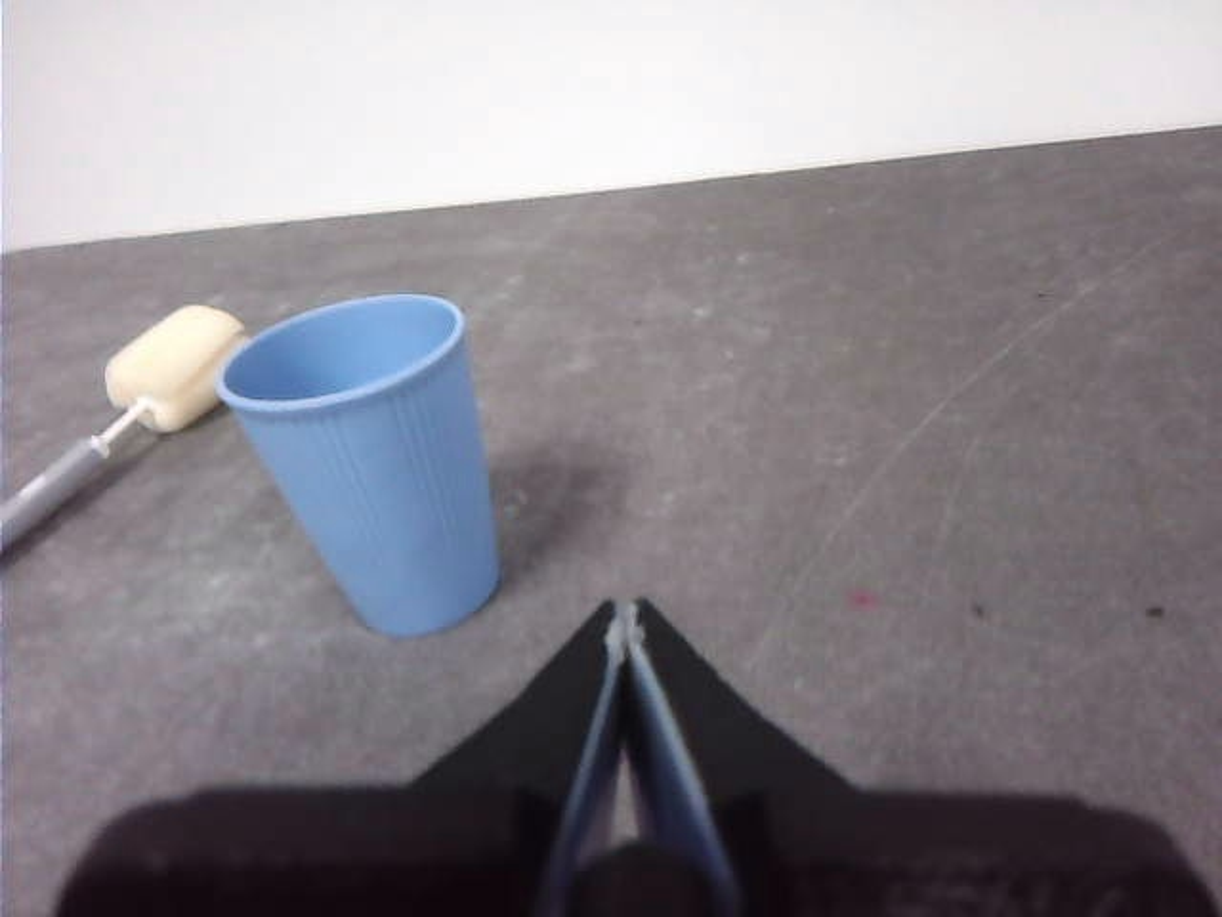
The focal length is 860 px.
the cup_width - 6.8 cm
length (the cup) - 12.3 cm
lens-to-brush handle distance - 45.1 cm
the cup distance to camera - 25.5 cm
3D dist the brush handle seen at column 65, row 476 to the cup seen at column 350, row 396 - 28.9 cm
